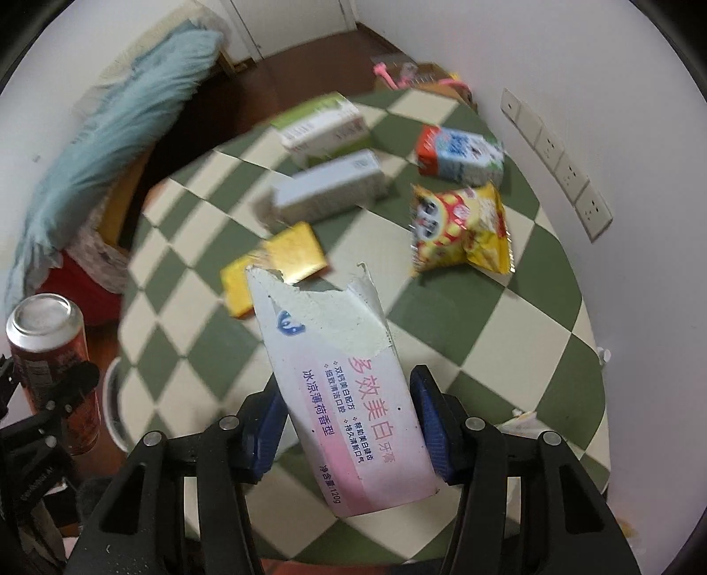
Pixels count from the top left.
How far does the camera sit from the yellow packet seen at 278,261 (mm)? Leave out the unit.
236

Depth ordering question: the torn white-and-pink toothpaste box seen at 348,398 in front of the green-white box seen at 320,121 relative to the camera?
Yes

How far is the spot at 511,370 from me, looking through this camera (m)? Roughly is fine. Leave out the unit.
0.18

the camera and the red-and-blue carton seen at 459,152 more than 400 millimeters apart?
No

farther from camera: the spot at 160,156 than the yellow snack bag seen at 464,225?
Yes

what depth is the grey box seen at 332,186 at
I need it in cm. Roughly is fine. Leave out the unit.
23

